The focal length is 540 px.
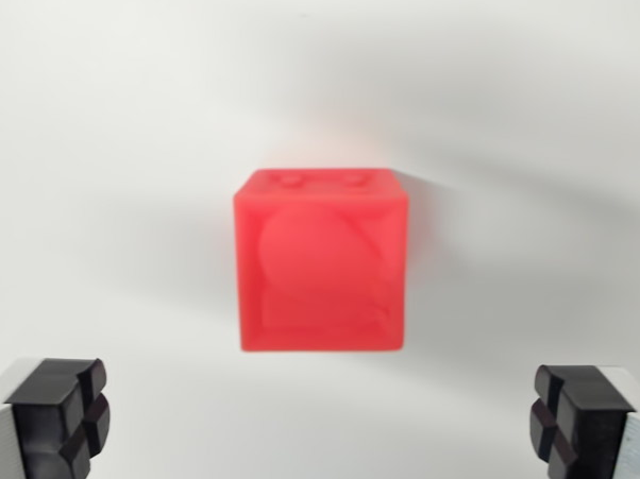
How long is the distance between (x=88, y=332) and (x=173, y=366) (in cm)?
3.9

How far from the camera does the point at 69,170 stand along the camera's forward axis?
0.214 metres

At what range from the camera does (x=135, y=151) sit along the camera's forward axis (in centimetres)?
21.2

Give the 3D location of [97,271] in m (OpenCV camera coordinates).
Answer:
(-0.092, 0.013, 0.227)

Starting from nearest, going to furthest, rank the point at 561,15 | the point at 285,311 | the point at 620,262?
the point at 285,311, the point at 561,15, the point at 620,262

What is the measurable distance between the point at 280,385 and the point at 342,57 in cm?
14.2

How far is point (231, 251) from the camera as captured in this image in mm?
223

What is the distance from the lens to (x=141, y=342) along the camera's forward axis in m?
0.237

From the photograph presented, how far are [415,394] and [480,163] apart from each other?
0.349ft

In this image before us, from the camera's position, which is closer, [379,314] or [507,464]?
[379,314]

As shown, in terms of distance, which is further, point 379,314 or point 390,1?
point 390,1

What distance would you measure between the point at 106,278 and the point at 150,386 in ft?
0.174

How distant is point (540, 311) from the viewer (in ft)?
0.749

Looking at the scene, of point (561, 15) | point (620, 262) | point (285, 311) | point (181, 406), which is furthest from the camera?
point (181, 406)

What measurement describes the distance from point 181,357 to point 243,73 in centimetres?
12.4

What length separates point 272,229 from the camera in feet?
0.536

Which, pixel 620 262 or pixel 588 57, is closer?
pixel 588 57

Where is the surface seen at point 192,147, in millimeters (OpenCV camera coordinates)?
(-49, -36, 211)

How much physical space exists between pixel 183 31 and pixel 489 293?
159mm

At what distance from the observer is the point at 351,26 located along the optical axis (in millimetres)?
196

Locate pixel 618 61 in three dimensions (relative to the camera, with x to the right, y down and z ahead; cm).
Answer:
(11.0, -6.6, 19.7)

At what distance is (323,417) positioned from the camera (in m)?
0.246

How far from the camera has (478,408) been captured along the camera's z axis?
24.3 centimetres
